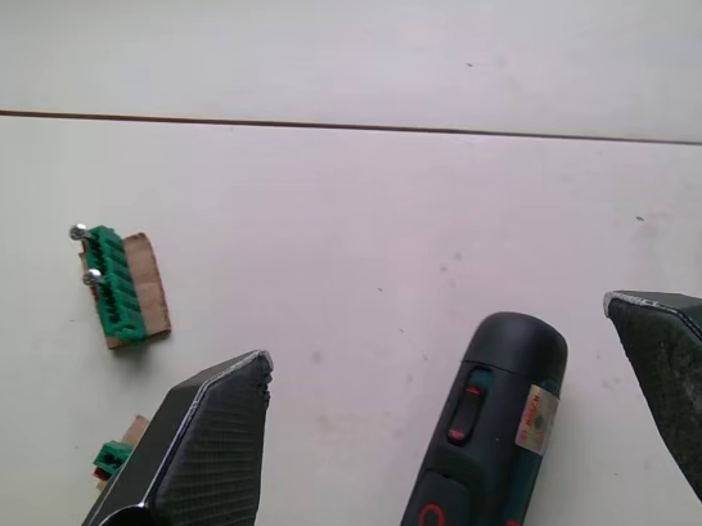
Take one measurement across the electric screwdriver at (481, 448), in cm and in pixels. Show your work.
Actual size ≈ 3.3 cm
Opposite edges: (434, 432), (538, 469)
Size in the image = √((538 − 434)² + (469 − 432)²) = 110 px
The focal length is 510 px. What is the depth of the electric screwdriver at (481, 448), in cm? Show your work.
Distance from the camera = focal length × actual size / size in the image = 510 × 3.3 / 110 = 15.3 cm
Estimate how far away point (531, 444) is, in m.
0.149
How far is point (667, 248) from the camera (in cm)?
20.3
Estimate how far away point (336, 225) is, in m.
0.199
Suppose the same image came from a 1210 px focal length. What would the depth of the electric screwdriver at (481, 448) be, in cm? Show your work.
Distance from the camera = focal length × actual size / size in the image = 1210 × 3.3 / 110 = 36.3 cm
